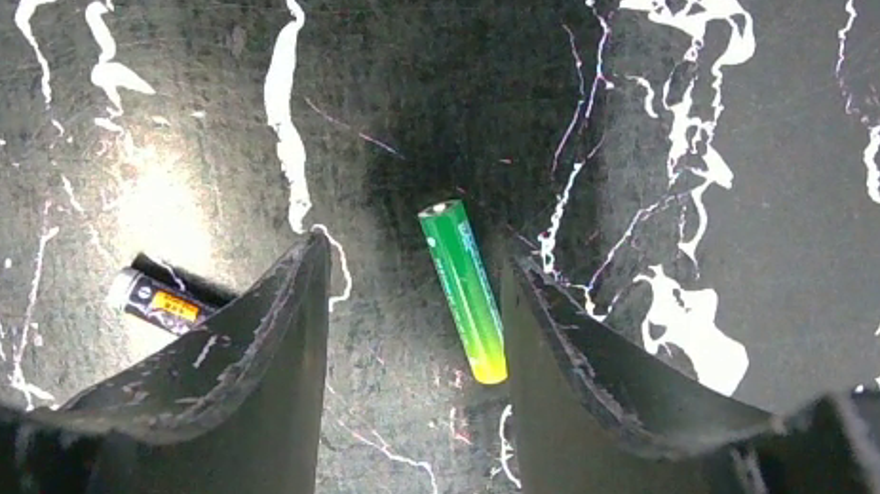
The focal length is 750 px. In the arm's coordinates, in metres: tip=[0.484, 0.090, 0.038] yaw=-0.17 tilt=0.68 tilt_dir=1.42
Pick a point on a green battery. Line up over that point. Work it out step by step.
Green battery: at (445, 223)
Going straight down, the gripper lands at: (426, 251)
Gap right in the picture ≈ 0.005 m
Gap up in the picture ≈ 0.007 m
Picture right, in the arm's axes = (cos(yaw), sin(yaw)) = (cos(-0.17), sin(-0.17)) = (0.986, -0.169)
Picture up, in the arm's axes = (-sin(yaw), cos(yaw)) = (0.169, 0.986)
Move = gap right × picture right + gap up × picture up = 0.005 × (0.986, -0.169) + 0.007 × (0.169, 0.986) = (0.006, 0.006) m
Target = tip + move = (0.484, 0.090) + (0.006, 0.006) = (0.490, 0.096) m
Length of the move = √(0.006² + 0.006²) = 0.008 m
Lined up before moving (within 0.02 m)? 0.008 < 0.02, so yes
